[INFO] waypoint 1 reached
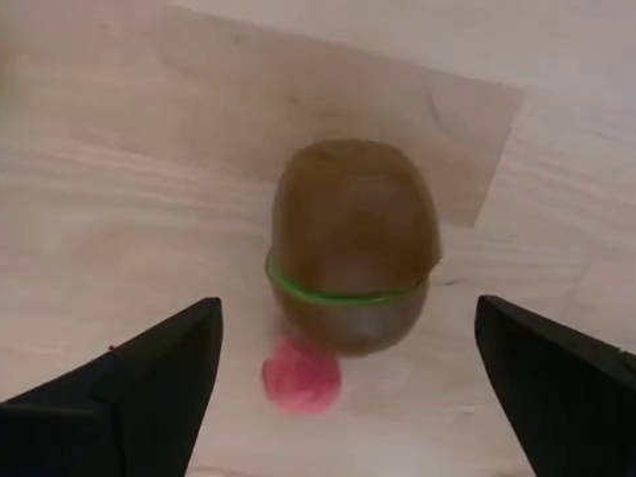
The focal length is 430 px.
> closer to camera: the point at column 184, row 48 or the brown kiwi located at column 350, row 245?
The brown kiwi located at column 350, row 245
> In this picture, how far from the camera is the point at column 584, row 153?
About 146 mm
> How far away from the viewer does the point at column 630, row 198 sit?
About 152 mm
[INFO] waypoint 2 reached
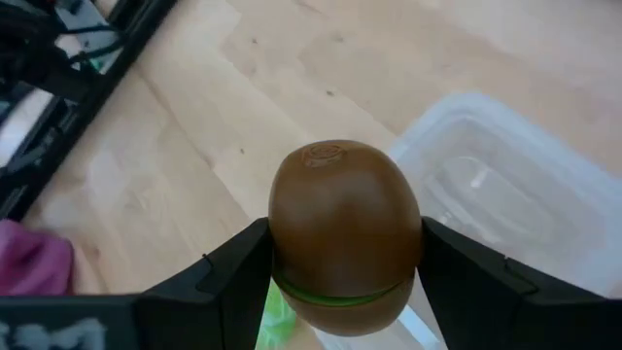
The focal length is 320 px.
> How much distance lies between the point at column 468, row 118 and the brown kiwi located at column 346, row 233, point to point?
About 140 mm
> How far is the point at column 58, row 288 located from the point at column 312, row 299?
About 404 mm
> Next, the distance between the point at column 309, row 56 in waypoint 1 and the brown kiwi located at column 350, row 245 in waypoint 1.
About 64 mm
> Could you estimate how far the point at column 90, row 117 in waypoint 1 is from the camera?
About 140 mm
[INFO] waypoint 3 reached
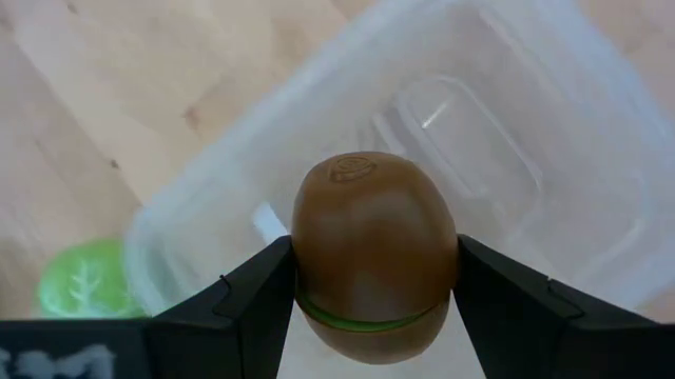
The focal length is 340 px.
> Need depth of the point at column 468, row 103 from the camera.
About 153 mm
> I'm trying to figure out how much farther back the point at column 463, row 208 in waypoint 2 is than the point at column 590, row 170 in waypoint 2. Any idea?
About 67 mm
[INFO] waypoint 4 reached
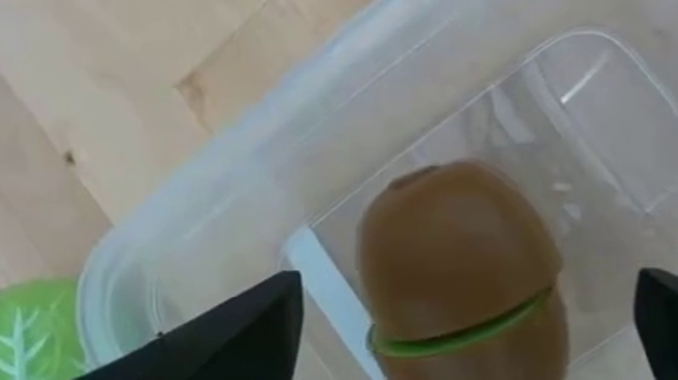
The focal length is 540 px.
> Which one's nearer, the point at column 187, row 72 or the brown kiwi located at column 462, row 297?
The brown kiwi located at column 462, row 297
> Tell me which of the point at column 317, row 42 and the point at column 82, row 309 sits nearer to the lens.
The point at column 82, row 309
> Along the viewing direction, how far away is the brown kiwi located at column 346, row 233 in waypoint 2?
About 80 mm
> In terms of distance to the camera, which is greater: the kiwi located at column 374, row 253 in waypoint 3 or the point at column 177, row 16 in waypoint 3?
The point at column 177, row 16 in waypoint 3
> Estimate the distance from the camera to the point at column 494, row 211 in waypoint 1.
About 153 mm
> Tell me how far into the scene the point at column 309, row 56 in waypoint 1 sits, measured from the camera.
About 134 mm
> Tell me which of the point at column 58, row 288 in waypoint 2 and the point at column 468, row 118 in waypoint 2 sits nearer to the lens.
The point at column 468, row 118 in waypoint 2
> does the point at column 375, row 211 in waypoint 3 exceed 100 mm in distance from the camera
Nope
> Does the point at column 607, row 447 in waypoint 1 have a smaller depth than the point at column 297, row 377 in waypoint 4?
Yep
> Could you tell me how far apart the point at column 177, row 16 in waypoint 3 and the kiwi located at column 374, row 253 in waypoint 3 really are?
About 163 mm
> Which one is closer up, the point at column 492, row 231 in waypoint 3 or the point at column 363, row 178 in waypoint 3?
The point at column 363, row 178 in waypoint 3
